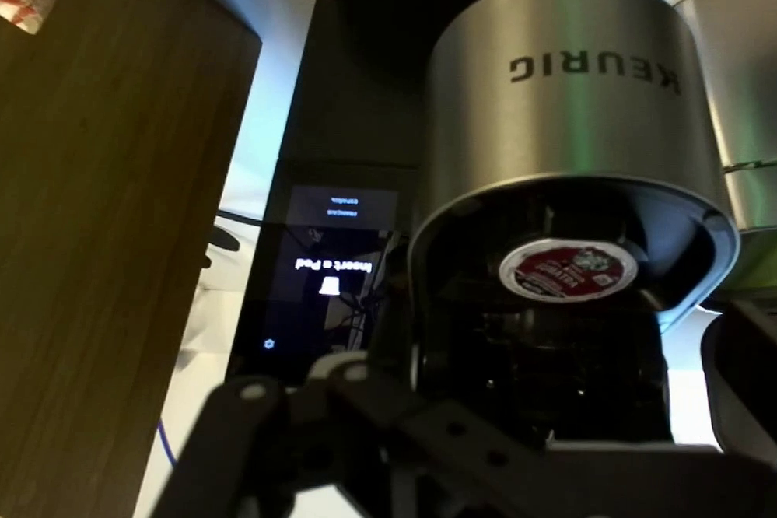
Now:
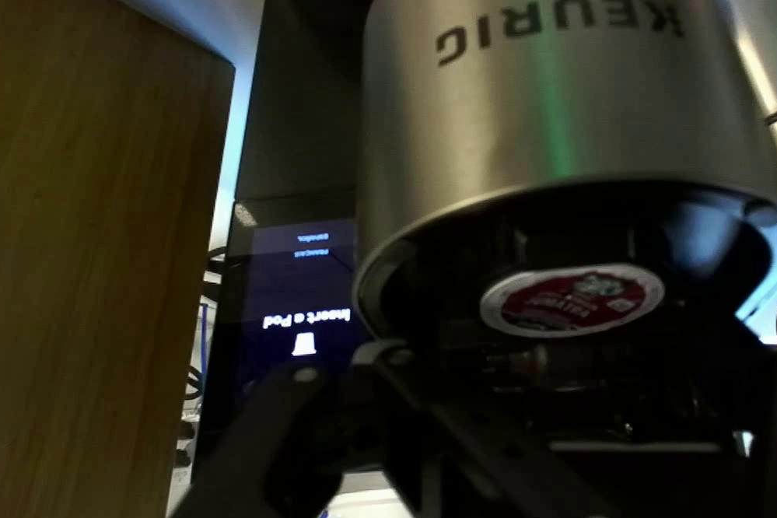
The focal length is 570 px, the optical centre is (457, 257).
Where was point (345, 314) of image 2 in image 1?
[367, 267]
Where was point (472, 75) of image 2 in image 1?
[535, 92]
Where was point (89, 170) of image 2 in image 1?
[128, 111]
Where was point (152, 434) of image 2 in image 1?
[152, 358]
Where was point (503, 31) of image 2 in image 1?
[561, 66]
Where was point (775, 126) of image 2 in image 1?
[726, 176]
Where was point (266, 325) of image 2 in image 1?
[298, 266]
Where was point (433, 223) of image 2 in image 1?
[496, 190]
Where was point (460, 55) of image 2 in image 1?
[528, 77]
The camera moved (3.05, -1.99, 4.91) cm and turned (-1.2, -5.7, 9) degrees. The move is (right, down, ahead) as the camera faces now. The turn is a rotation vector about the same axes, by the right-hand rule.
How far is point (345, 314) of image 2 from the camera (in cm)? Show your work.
Match in image 1: (367, 267)
Lens distortion: small
Corrected for the turn = (367, 267) rotated by (1.2, 5.7, -9) degrees = (426, 264)
Shift in x = 426 - 345 = 81 px
Pixels from centre = 426 - 457 = -31 px
Depth = (focal length * move right - pixels from centre * move ahead) / shift = (570 * 3.05 - (-31) * 4.91) / 81 = (1738.5 - (-152.21)) / 81 = 1890.71 / 81 = 23.3 cm
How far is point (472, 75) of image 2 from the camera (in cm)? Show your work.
Match in image 1: (535, 92)
Lens distortion: small
Corrected for the turn = (535, 92) rotated by (1.2, 5.7, -9) degrees = (566, 61)
Shift in x = 566 - 472 = 94 px
Pixels from centre = 566 - 457 = 109 px
Depth = (focal length * move right - pixels from centre * move ahead) / shift = (570 * 3.05 - 109 * 4.91) / 94 = (1738.5 - 535.19) / 94 = 1203.31 / 94 = 12.8 cm
